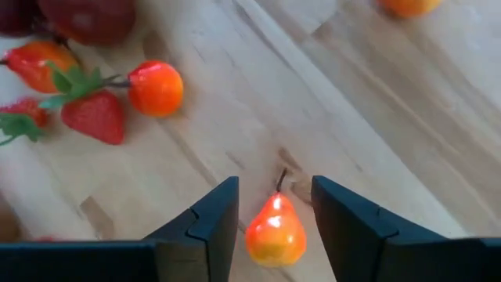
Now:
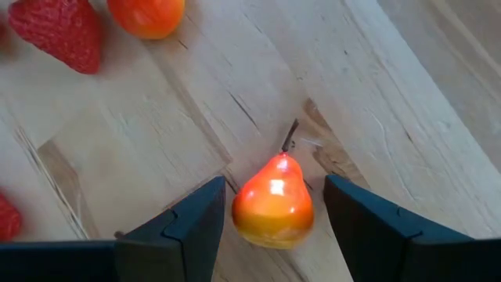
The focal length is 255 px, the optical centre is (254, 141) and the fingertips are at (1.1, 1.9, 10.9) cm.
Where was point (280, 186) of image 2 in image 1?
[279, 219]
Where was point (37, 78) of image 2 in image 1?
[77, 151]
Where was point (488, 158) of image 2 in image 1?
[418, 179]
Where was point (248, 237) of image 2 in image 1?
[258, 261]
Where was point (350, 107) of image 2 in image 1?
[313, 151]
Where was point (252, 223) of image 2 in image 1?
[261, 250]
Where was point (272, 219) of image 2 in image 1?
[276, 245]
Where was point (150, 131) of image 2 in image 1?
[167, 183]
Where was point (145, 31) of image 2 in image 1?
[158, 114]
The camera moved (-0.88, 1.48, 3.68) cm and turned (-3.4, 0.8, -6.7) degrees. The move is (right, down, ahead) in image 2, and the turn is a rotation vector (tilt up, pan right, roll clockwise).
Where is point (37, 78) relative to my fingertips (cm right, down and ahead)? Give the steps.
In image 1: (77, 151)
Lens distortion: small
With the camera's turn undone = (77, 151) rotated by (3.4, -0.8, 6.7) degrees = (72, 115)
Disparity in y = 115 - 78 = 37 px
Pixels from centre = 115 - 141 = -26 px
Depth = (focal length * move down - pixels from centre * move ahead) / disparity = (255 * 1.48 - (-26) * 3.68) / 37 = (377.4 - (-95.68)) / 37 = 473.08 / 37 = 12.8 cm
Right of the camera: about -11.1 cm
Down from the camera: about -3.2 cm
From the fingertips = (right, down, depth) - fingertips = (-11.1, -3.2, 12.8) - (1.1, 1.9, 10.9) = (-12.2, -5.1, 1.9) cm
Between the fingers? no
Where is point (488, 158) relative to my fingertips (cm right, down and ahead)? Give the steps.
In image 1: (418, 179)
Lens distortion: small
With the camera's turn undone = (418, 179) rotated by (3.4, -0.8, 6.7) degrees = (407, 182)
Disparity in x = 407 - 488 = -81 px
Pixels from centre = 407 - 254 = 153 px
Depth = (focal length * move right - pixels from centre * move ahead) / disparity = (255 * (-0.88) - 153 * 3.68) / (-81) = (-224.4 - 563.04) / (-81) = -787.44 / (-81) = 9.7 cm
Right of the camera = (x - centre x) * depth / focal length = (488 - 254) * 9.7 / 255 = 8.9 cm
Down from the camera = (y - centre y) * depth / focal length = (158 - 141) * 9.7 / 255 = 0.6 cm
From the fingertips = (right, down, depth) - fingertips = (8.9, 0.6, 9.7) - (1.1, 1.9, 10.9) = (7.8, -1.3, -1.2) cm
Between the fingers? no
